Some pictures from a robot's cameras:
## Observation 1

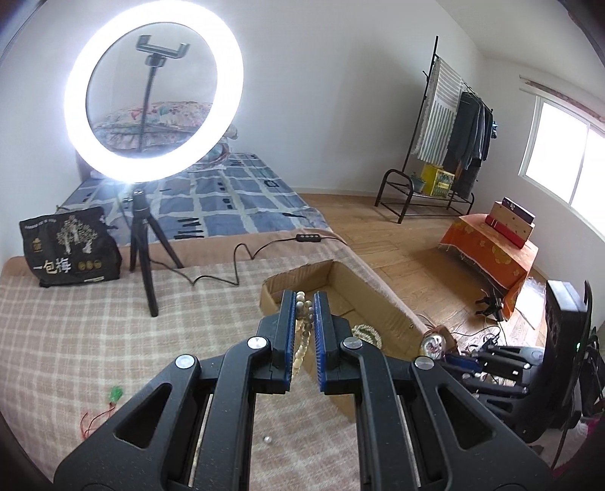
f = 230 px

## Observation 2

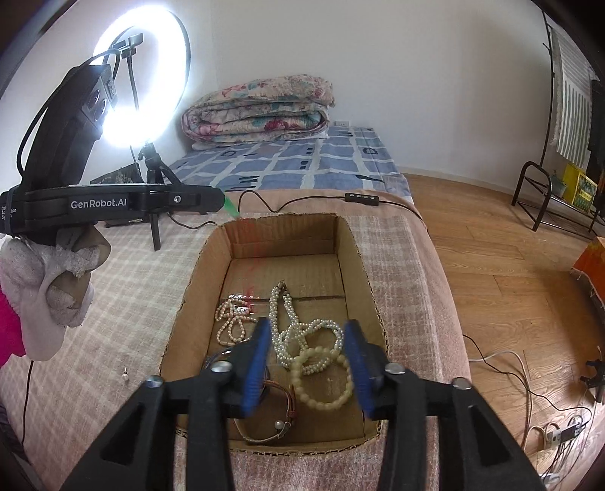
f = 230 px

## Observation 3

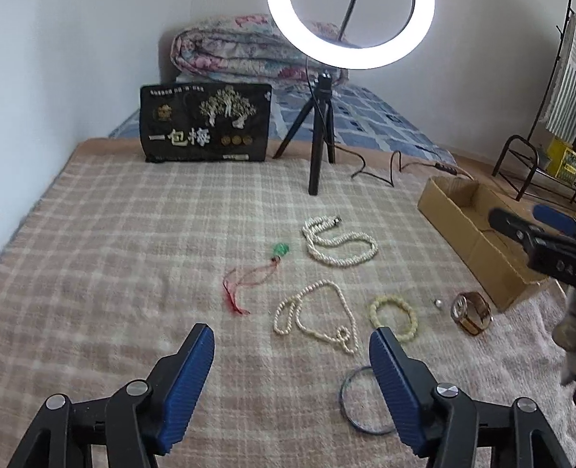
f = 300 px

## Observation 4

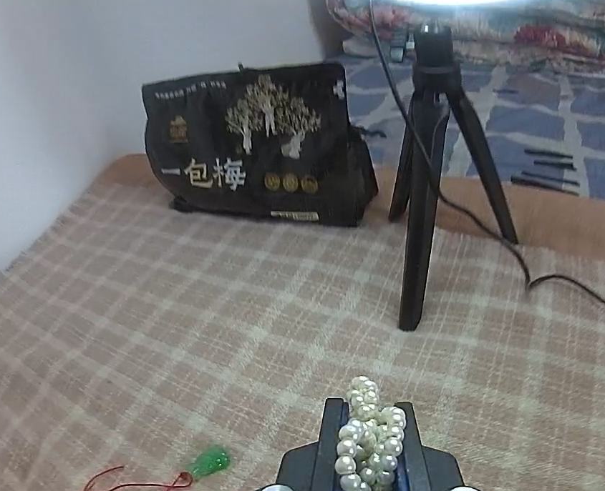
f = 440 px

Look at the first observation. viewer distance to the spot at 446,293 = 1.08 m
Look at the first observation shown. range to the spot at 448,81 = 1.36 m
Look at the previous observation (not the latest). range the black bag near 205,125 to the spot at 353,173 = 0.29 m
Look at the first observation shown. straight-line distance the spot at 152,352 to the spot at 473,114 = 2.54 m
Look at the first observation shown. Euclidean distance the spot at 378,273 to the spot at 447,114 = 1.60 m
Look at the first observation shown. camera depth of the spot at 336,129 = 1.68 m
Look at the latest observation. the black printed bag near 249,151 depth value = 0.41 m
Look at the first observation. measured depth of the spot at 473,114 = 1.50 m
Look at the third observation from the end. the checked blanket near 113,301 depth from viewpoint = 0.28 m
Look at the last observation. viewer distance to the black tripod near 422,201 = 0.28 m
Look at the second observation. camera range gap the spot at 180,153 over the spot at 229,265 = 0.69 m
